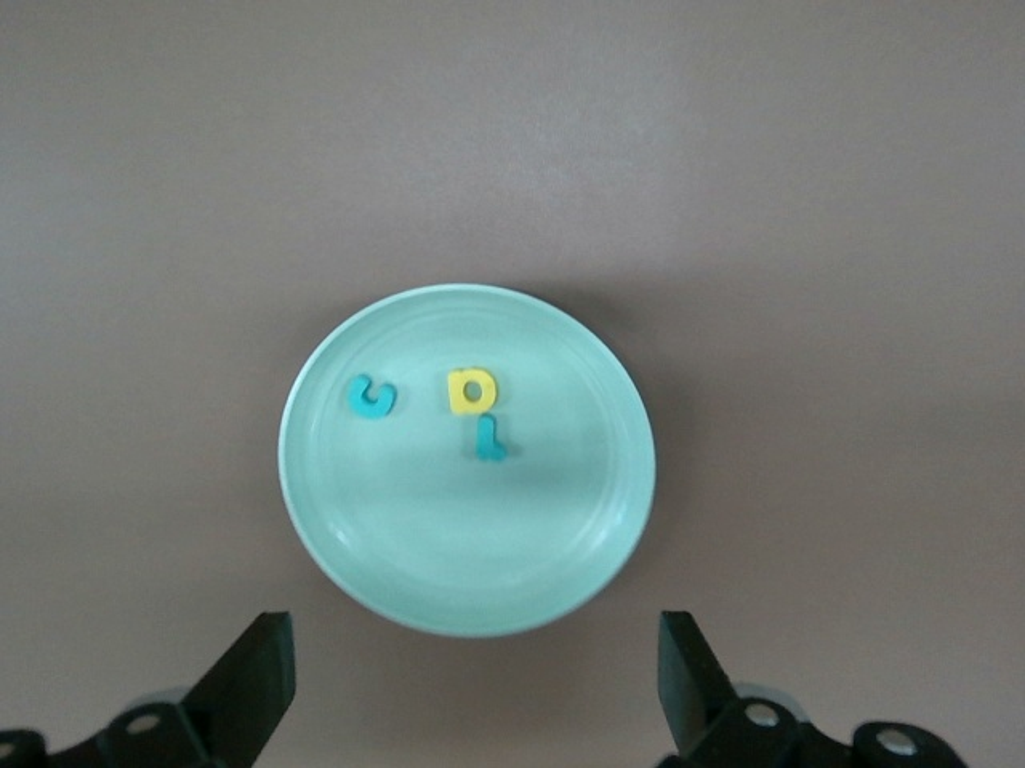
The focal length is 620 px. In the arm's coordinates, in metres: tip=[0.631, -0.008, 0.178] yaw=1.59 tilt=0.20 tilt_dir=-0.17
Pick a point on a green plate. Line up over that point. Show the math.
Green plate: pixel (474, 524)
Spot straight below the gripper: (510, 414)
Gap right in the picture ~ -0.021 m
Gap up in the picture ~ -0.064 m
Picture right, in the arm's axes = (cos(yaw), sin(yaw)) = (cos(1.59), sin(1.59)) = (-0.019, 1.000)
Picture up, in the arm's axes = (-sin(yaw), cos(yaw)) = (-1.000, -0.019)
Move = gap right * picture right + gap up * picture up = -0.021 * (-0.019, 1.000) + (-0.064) * (-1.000, -0.019) = (0.064, -0.020) m
New position = tip + move = (0.631, -0.008) + (0.064, -0.020) = (0.695, -0.028) m
Distance to move = sqrt(0.064**2 + (-0.020)**2) = 0.067 m
Lined up already (within 0.02 m)? 0.067 >= 0.02, so no
